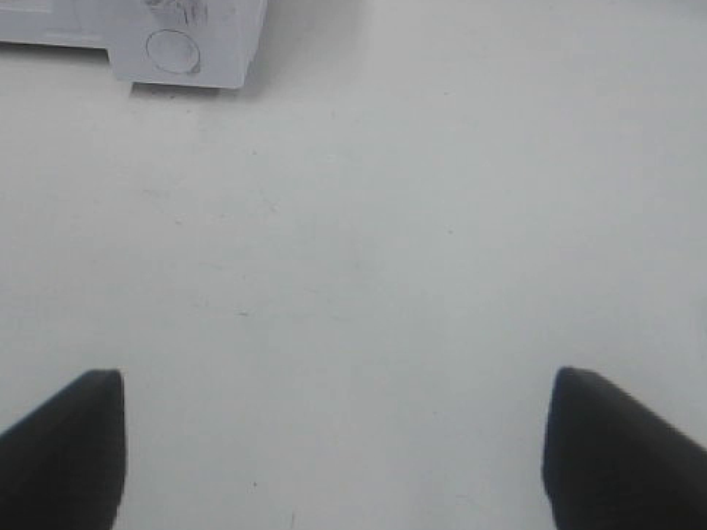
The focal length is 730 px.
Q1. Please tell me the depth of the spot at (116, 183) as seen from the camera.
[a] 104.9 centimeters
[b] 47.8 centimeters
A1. [b]

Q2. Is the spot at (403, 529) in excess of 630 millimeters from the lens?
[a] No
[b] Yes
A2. [a]

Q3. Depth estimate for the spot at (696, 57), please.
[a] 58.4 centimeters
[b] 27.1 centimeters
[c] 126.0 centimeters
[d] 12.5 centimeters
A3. [a]

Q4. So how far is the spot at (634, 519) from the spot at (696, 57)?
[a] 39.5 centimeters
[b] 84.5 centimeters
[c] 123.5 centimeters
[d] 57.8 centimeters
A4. [d]

